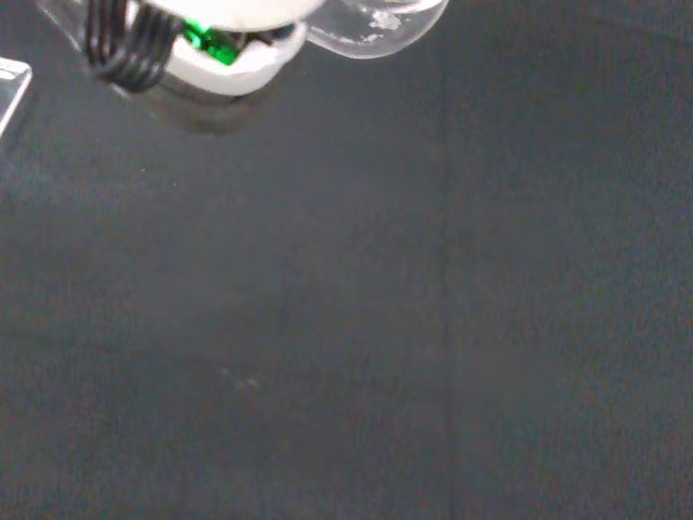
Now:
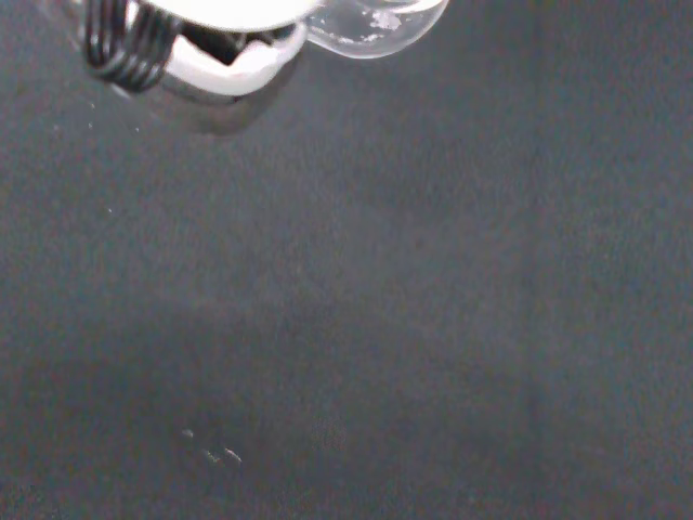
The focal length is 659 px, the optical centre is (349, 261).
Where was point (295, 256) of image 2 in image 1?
[284, 261]
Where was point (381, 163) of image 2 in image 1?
[338, 197]
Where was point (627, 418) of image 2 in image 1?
[513, 355]
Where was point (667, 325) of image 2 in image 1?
[540, 295]
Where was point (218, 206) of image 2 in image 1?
[230, 231]
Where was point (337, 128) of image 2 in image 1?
[306, 176]
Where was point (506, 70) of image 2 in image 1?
[422, 131]
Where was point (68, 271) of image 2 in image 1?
[136, 277]
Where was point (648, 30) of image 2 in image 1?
[524, 96]
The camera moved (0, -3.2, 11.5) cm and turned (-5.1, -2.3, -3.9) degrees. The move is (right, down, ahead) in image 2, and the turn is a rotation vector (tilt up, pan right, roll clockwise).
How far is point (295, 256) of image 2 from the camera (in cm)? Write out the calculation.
In image 1: (284, 261)
Lens distortion: small
Without the rotation = (284, 261) rotated by (5.1, 2.3, 3.9) degrees = (313, 199)
Parallax in y = 199 - 256 = -57 px
Pixels from centre = 199 - 261 = -62 px
Depth = (focal length * move down - pixels from centre * move ahead) / parallax = (659 * (-3.2) - (-62) * 11.5) / (-57) = (-2108.8 - (-713)) / (-57) = -1395.8 / (-57) = 24.5 cm
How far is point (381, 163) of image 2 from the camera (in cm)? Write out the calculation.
In image 1: (338, 197)
Lens distortion: small
Without the rotation = (338, 197) rotated by (5.1, 2.3, 3.9) degrees = (371, 137)
Parallax in y = 137 - 163 = -26 px
Pixels from centre = 137 - 261 = -124 px
Depth = (focal length * move down - pixels from centre * move ahead) / parallax = (659 * (-3.2) - (-124) * 11.5) / (-26) = (-2108.8 - (-1426)) / (-26) = -682.8 / (-26) = 26.3 cm
